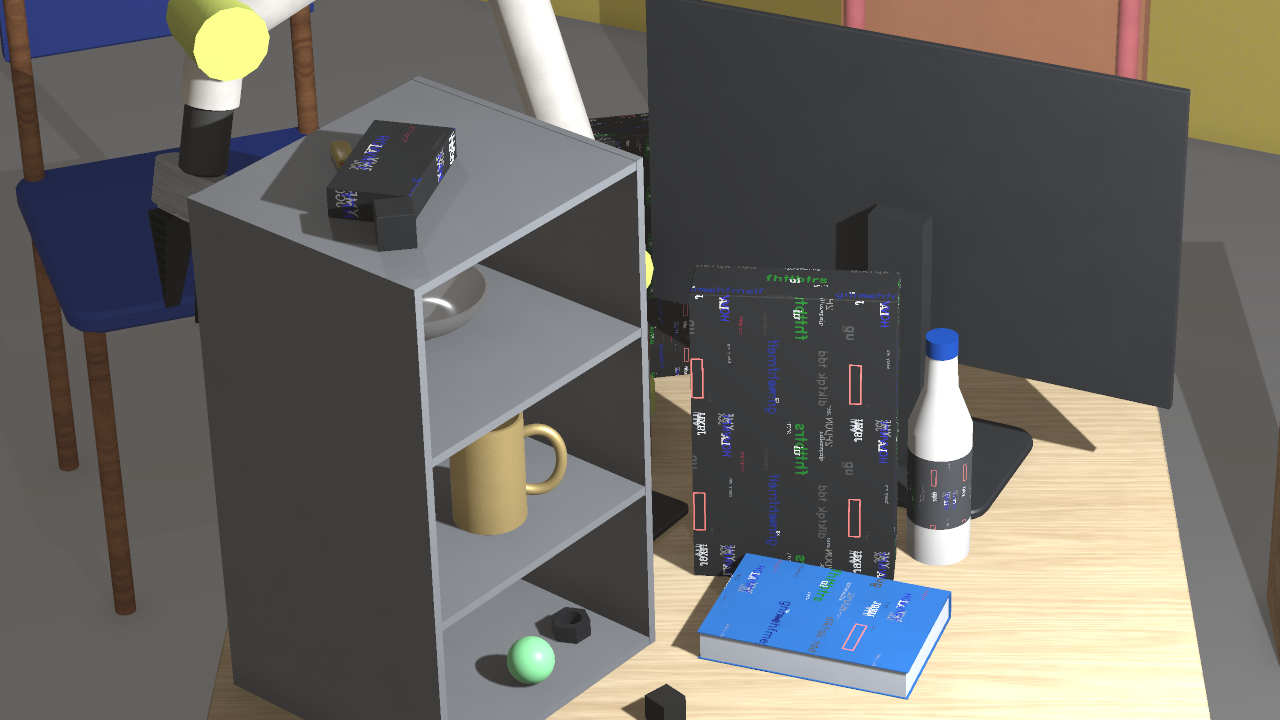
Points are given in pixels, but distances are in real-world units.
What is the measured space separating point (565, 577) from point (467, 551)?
226 mm

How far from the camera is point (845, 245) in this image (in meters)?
3.574

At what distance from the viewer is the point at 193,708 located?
4.768 metres

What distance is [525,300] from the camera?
129.23 inches

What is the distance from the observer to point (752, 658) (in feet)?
11.041

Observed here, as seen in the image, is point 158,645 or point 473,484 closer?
point 473,484

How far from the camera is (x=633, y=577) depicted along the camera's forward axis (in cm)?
338.1

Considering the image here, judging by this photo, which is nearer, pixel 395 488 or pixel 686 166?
pixel 395 488

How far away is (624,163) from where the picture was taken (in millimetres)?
3151

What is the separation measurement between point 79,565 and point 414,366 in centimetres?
214.2

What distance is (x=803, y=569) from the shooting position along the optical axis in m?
3.453

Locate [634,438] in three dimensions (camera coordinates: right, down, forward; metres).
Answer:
(-0.005, 0.069, 3.301)

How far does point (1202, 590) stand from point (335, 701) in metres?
1.948

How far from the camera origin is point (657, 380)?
3807mm

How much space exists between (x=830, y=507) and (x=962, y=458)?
5.13 inches

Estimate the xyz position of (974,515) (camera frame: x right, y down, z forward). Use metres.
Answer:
(0.318, 0.148, 3.568)

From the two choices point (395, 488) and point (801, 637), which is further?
point (801, 637)
